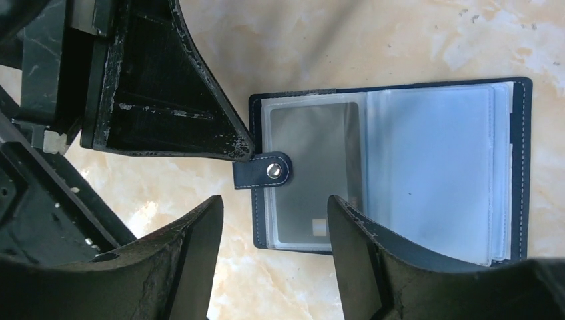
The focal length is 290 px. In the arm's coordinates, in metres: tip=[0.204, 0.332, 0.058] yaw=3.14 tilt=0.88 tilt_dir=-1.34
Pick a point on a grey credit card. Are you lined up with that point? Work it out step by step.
Grey credit card: pixel (313, 173)
Spot straight below the gripper: (291, 192)
Offset right in the image ~ 0.014 m
Offset up in the image ~ 0.013 m
Image right, in the arm's axes = (cos(yaw), sin(yaw)) = (cos(3.14), sin(3.14)) = (-1.000, 0.002)
Image up, in the arm's axes = (-sin(yaw), cos(yaw)) = (-0.002, -1.000)
Move = offset right * image right + offset up * image up = 0.014 * (-1.000, 0.002) + 0.013 * (-0.002, -1.000) = (-0.014, -0.013) m
New position = tip + move = (0.204, 0.332) + (-0.014, -0.013) = (0.190, 0.319) m
Distance to move = sqrt((-0.014)**2 + (-0.013)**2) = 0.019 m
Lined up (within 0.02 m)? 0.019 < 0.02, so yes
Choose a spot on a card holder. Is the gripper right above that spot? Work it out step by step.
Card holder: pixel (426, 167)
Spot straight below the gripper: (291, 192)
Offset right in the image ~ 0.078 m
Offset up in the image ~ 0.017 m
Image right, in the arm's axes = (cos(yaw), sin(yaw)) = (cos(3.14), sin(3.14)) = (-1.000, 0.002)
Image up, in the arm's axes = (-sin(yaw), cos(yaw)) = (-0.002, -1.000)
Move = offset right * image right + offset up * image up = 0.078 * (-1.000, 0.002) + 0.017 * (-0.002, -1.000) = (-0.078, -0.017) m
New position = tip + move = (0.204, 0.332) + (-0.078, -0.017) = (0.126, 0.315) m
Distance to move = sqrt((-0.078)**2 + (-0.017)**2) = 0.080 m
Lined up (within 0.02 m)? 0.080 >= 0.02, so no
